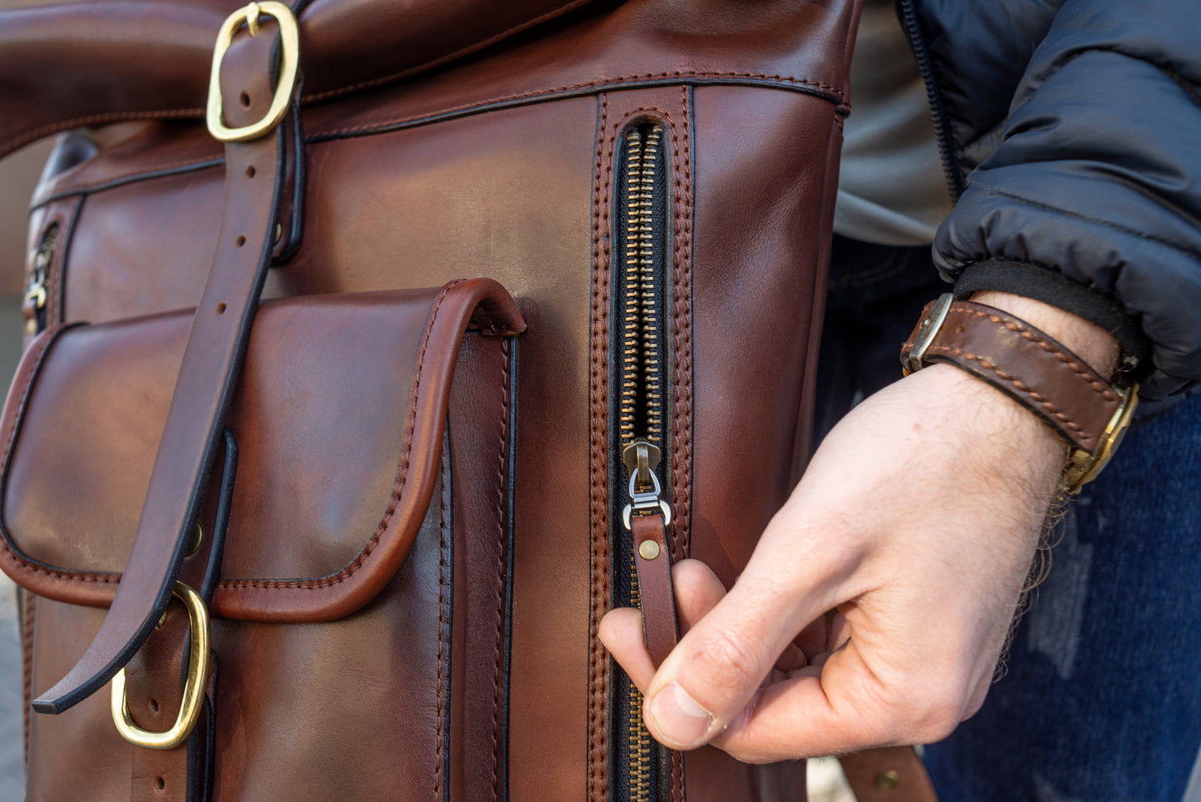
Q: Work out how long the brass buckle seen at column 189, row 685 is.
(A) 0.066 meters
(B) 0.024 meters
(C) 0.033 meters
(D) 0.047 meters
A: (D)
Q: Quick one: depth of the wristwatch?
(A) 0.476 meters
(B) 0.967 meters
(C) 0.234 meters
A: (C)
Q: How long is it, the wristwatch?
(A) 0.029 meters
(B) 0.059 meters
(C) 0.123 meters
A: (B)
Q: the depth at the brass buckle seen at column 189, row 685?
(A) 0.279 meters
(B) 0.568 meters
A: (A)
